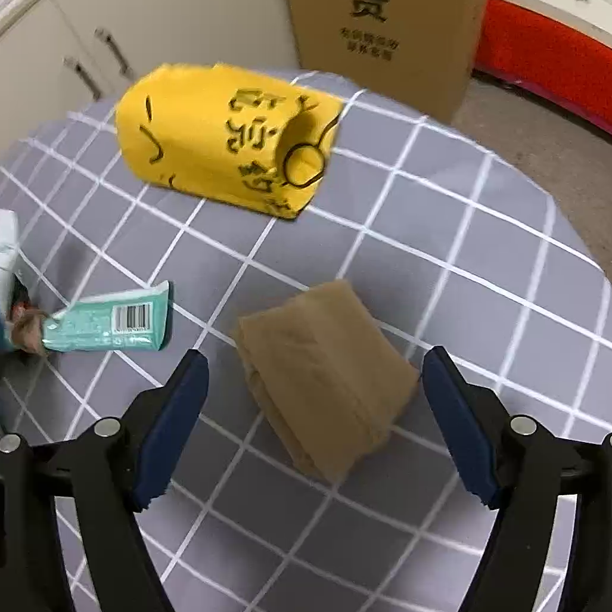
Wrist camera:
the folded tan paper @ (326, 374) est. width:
50mm.
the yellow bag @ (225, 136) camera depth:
125mm.
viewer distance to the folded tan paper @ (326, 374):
117mm.
